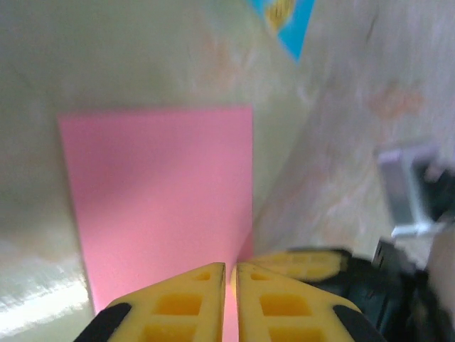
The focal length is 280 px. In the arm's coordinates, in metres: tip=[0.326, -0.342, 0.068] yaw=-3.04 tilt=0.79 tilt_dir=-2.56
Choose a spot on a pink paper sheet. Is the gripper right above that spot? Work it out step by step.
Pink paper sheet: at (161, 184)
Where the gripper would land: (159, 218)
Offset right in the picture ≈ 0.001 m
Offset up in the picture ≈ 0.016 m
Picture right, in the arm's axes = (cos(yaw), sin(yaw)) = (cos(-3.04), sin(-3.04)) = (-0.995, -0.101)
Picture up, in the arm's axes = (-sin(yaw), cos(yaw)) = (0.101, -0.995)
Move = offset right * picture right + offset up * picture up = 0.001 * (-0.995, -0.101) + 0.016 * (0.101, -0.995) = (0.001, -0.016) m
Target = tip + move = (0.326, -0.342) + (0.001, -0.016) = (0.327, -0.358) m
Distance to move = sqrt(0.001^2 + (-0.016)^2) = 0.016 m
Lined up (within 0.02 m)? 0.016 < 0.02, so yes
